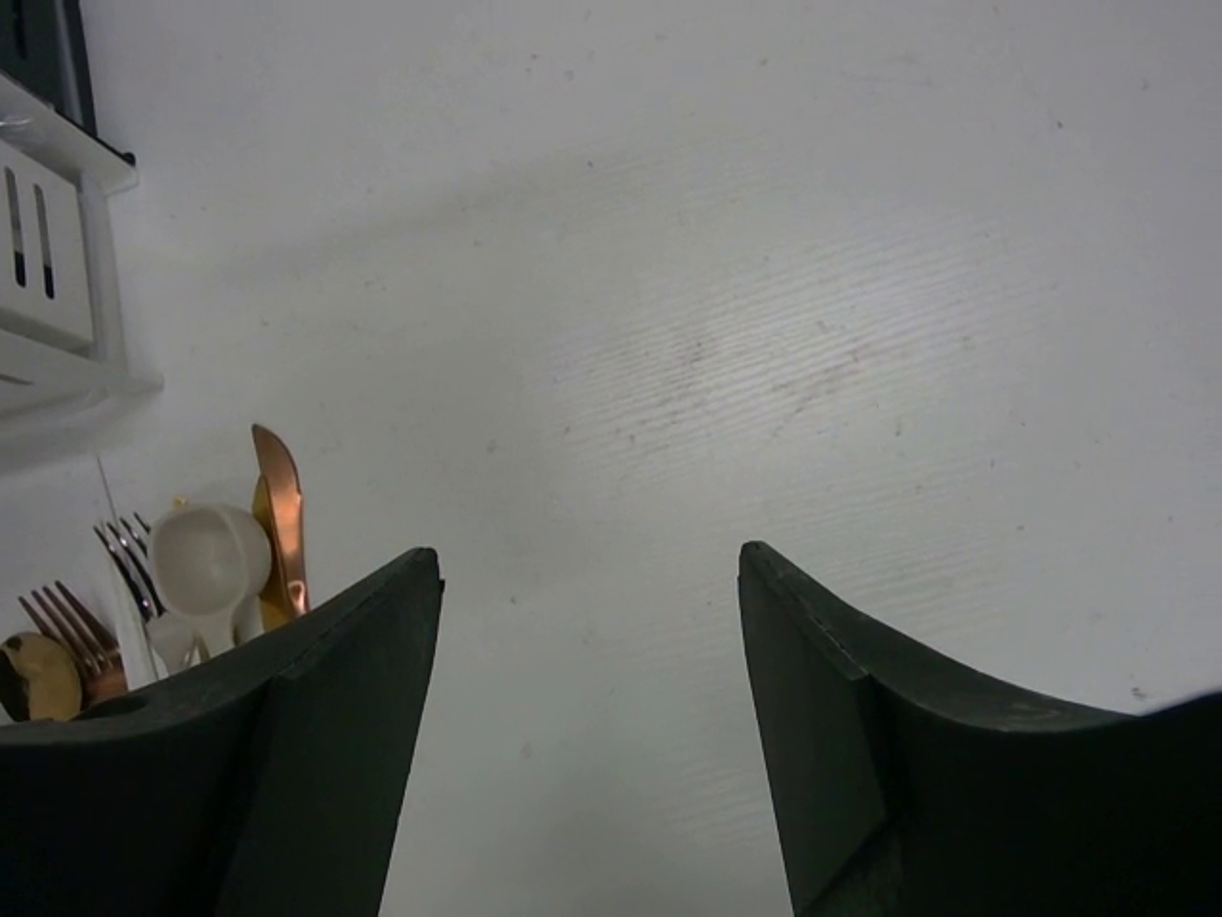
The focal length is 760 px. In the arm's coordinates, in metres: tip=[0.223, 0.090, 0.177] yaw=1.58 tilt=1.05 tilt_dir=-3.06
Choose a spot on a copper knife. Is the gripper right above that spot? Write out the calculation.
Copper knife: at (277, 467)
Where the gripper would land: (655, 576)
Gap right in the picture ≈ -0.163 m
Gap up in the picture ≈ 0.048 m
Picture right, in the arm's axes = (cos(yaw), sin(yaw)) = (cos(1.58), sin(1.58)) = (-0.009, 1.000)
Picture up, in the arm's axes = (-sin(yaw), cos(yaw)) = (-1.000, -0.009)
Move = gap right × picture right + gap up × picture up = -0.163 × (-0.009, 1.000) + 0.048 × (-1.000, -0.009) = (-0.047, -0.163) m
Target = tip + move = (0.223, 0.090) + (-0.047, -0.163) = (0.176, -0.073) m
Distance to move = √((-0.047)² + (-0.163)²) = 0.170 m
Lined up (within 0.02 m)? 0.170 ≥ 0.02, so no
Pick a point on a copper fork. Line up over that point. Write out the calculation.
Copper fork: at (69, 621)
Where the gripper would land: (655, 576)
Gap right in the picture ≈ -0.257 m
Gap up in the picture ≈ -0.017 m
Picture right, in the arm's axes = (cos(yaw), sin(yaw)) = (cos(1.58), sin(1.58)) = (-0.009, 1.000)
Picture up, in the arm's axes = (-sin(yaw), cos(yaw)) = (-1.000, -0.009)
Move = gap right × picture right + gap up × picture up = -0.257 × (-0.009, 1.000) + (-0.017) × (-1.000, -0.009) = (0.019, -0.257) m
Target = tip + move = (0.223, 0.090) + (0.019, -0.257) = (0.242, -0.167) m
Distance to move = √(0.019² + (-0.257)²) = 0.258 m
Already lined up (within 0.02 m)? 0.258 ≥ 0.02, so no
